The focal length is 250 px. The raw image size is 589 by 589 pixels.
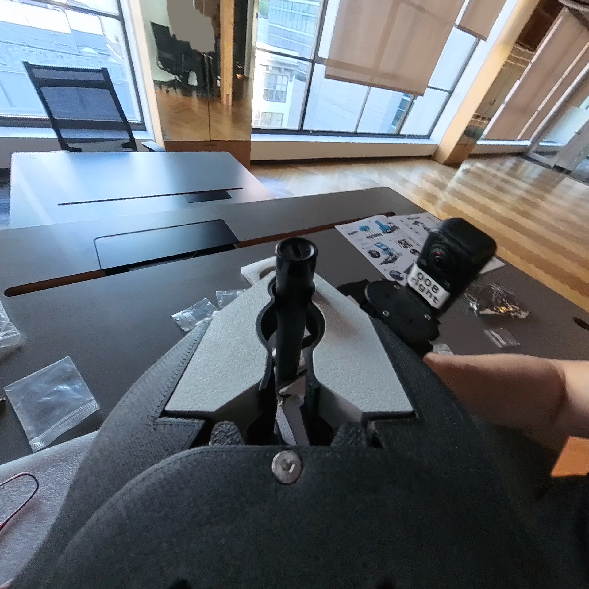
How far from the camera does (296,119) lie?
12.071 ft

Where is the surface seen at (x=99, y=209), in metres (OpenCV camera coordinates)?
(-0.905, -0.395, 1.147)

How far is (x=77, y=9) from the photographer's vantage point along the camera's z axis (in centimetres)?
204.0

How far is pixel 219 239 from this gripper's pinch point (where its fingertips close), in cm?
43.3

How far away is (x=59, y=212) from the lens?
1.078m

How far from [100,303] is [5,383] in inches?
5.25

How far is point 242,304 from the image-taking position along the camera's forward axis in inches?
4.09

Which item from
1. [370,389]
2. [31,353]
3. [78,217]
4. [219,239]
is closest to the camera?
[370,389]

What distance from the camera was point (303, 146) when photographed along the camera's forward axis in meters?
3.686

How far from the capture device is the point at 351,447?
54mm

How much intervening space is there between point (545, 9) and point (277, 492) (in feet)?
24.279

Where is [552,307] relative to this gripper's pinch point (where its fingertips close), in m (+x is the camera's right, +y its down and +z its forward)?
(0.630, 0.046, 0.449)

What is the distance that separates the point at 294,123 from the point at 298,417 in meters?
4.334

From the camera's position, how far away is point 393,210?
0.817 meters

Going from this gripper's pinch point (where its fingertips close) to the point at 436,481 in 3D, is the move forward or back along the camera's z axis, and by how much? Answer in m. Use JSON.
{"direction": "back", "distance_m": 0.104}

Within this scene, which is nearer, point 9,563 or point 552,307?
point 9,563

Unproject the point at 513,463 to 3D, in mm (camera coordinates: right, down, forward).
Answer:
(294, 227, 331)

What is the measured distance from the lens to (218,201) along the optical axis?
1397 millimetres

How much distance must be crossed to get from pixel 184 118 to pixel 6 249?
8.618 feet

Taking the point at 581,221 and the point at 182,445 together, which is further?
the point at 581,221

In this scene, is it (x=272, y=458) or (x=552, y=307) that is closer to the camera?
(x=272, y=458)

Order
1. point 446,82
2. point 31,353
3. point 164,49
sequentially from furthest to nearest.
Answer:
point 446,82 > point 164,49 > point 31,353

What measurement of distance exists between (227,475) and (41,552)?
0.032 meters

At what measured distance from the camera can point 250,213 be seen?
63.4 cm

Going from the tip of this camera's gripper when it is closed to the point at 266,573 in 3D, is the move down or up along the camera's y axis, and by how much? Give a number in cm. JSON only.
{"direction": "down", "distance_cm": 5.7}

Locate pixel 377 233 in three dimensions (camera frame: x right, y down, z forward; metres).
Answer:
(0.228, -0.167, 0.678)

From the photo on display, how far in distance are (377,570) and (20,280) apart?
0.551 m
